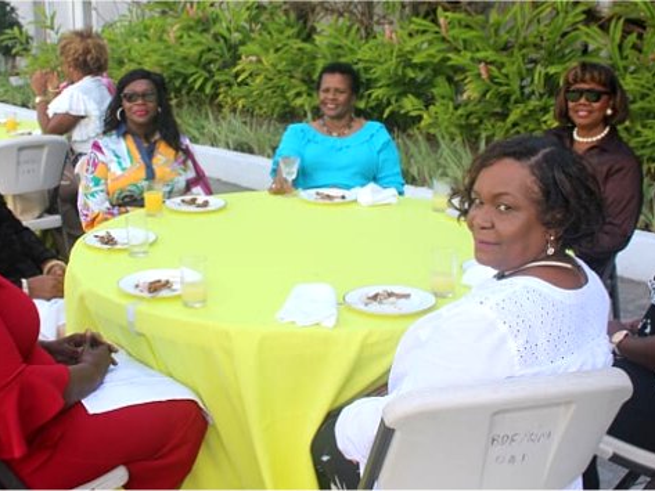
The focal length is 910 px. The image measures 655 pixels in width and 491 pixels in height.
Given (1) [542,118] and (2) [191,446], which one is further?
(1) [542,118]

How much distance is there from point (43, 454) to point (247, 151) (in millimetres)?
6465

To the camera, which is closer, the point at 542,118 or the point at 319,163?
the point at 319,163

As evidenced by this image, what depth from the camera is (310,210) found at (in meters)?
3.74

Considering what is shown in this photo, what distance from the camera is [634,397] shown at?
2.48 m

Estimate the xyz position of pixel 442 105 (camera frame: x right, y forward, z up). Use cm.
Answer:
(86, 685, 105)

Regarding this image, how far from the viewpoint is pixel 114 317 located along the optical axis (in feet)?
8.56

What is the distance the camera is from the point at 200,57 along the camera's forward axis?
944cm

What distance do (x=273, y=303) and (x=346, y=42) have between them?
215 inches

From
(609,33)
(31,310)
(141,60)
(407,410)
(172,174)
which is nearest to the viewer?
(407,410)

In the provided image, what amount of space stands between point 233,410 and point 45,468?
53 cm

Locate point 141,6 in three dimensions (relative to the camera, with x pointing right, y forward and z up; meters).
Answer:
(-2.15, 10.52, 2.78)

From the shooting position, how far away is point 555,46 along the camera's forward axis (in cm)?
632

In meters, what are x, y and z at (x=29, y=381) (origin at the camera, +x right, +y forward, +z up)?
(-0.70, 2.13, -0.32)

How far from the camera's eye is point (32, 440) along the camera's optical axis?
219 centimetres

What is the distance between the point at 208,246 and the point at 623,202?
1692 millimetres

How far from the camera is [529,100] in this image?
646cm

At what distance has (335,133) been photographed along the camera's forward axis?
4.55 m

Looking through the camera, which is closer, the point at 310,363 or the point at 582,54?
the point at 310,363

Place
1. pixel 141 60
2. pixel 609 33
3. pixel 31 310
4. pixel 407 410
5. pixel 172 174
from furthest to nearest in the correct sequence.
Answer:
pixel 141 60 → pixel 609 33 → pixel 172 174 → pixel 31 310 → pixel 407 410

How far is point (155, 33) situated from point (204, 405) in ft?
25.8

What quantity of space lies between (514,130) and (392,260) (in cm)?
385

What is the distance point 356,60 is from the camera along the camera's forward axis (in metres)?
7.66
